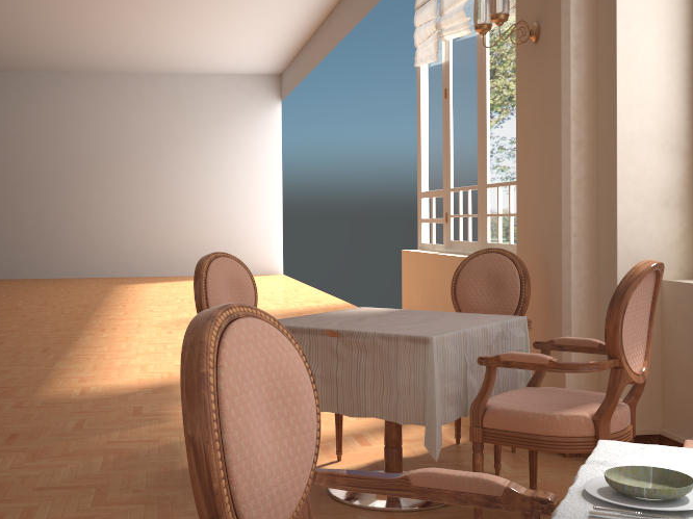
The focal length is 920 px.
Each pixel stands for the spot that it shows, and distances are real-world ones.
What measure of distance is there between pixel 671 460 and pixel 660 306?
268 centimetres

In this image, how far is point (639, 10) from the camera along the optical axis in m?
4.01

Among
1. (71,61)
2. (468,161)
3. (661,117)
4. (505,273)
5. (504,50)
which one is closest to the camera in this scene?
(661,117)

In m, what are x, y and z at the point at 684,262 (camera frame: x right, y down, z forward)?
(1.45, 0.01, 4.09)

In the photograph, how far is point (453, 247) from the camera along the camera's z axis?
290 inches

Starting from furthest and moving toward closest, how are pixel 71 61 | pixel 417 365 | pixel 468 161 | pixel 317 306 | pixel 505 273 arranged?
pixel 71 61, pixel 317 306, pixel 468 161, pixel 505 273, pixel 417 365

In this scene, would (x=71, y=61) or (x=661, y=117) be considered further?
(x=71, y=61)

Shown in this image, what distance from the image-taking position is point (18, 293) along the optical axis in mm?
13765

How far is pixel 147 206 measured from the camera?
17.9 metres

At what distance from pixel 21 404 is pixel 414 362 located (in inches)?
123

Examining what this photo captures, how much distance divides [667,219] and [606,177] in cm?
31

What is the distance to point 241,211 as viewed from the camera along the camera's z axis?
1825cm

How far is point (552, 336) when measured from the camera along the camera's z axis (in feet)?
14.2

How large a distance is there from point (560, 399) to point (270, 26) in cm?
1136

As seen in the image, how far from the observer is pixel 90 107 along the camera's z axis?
1757 centimetres

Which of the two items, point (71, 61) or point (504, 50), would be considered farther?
point (71, 61)

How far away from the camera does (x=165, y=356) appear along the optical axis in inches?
287

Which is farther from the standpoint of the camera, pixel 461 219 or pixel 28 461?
pixel 461 219

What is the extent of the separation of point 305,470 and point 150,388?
14.6 ft

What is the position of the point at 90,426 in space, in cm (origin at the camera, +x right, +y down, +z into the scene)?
(-134, 88, 476)

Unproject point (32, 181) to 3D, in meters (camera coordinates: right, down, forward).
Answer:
(-6.06, -1.51, 17.41)

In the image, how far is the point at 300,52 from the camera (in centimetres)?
1577

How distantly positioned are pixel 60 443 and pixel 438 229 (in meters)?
4.16
